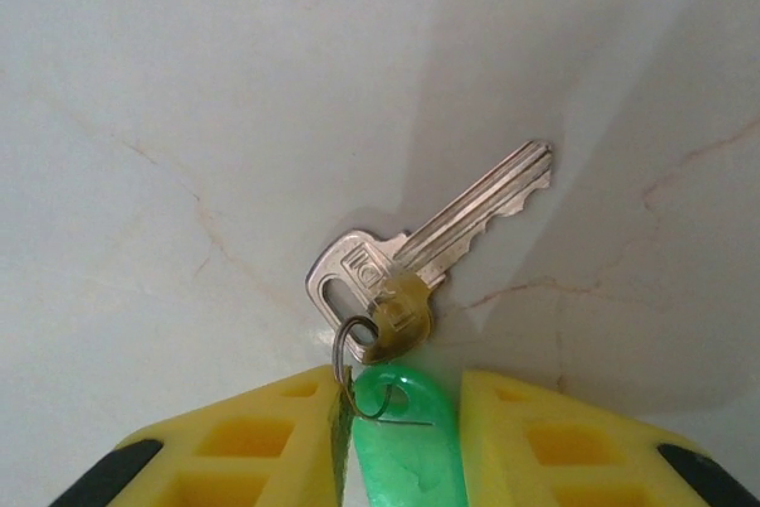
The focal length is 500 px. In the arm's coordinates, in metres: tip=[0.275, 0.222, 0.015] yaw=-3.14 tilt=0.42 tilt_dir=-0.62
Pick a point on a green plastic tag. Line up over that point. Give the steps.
Green plastic tag: at (406, 445)
Going straight down, the gripper lands at: (407, 389)
Error right in the picture ≈ 0.000 m
Error up in the picture ≈ -0.012 m
Picture right, in the arm's axes = (cos(yaw), sin(yaw)) = (cos(-3.14), sin(-3.14)) = (-1.000, -0.002)
Picture up, in the arm's axes = (-sin(yaw), cos(yaw)) = (0.002, -1.000)
Move = error right × picture right + error up × picture up = 0.000 × (-1.000, -0.002) + (-0.012) × (0.002, -1.000) = (0.000, 0.012) m
New position = tip + move = (0.275, 0.222) + (0.000, 0.012) = (0.275, 0.234) m
Length of the move = √(0.000² + 0.012²) = 0.012 m
Already lined up (within 0.02 m)? 0.012 < 0.02, so yes
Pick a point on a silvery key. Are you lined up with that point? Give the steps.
Silvery key: at (441, 240)
Going straight down, the gripper lands at: (407, 389)
Error right in the picture ≈ 0.006 m
Error up in the picture ≈ 0.030 m
Picture right, in the arm's axes = (cos(yaw), sin(yaw)) = (cos(-3.14), sin(-3.14)) = (-1.000, -0.002)
Picture up, in the arm's axes = (-sin(yaw), cos(yaw)) = (0.002, -1.000)
Move = error right × picture right + error up × picture up = 0.006 × (-1.000, -0.002) + 0.030 × (0.002, -1.000) = (-0.006, -0.030) m
New position = tip + move = (0.275, 0.222) + (-0.006, -0.030) = (0.269, 0.192) m
Length of the move = √((-0.006)² + (-0.030)²) = 0.031 m
Lined up (within 0.02 m)? 0.031 ≥ 0.02, so no
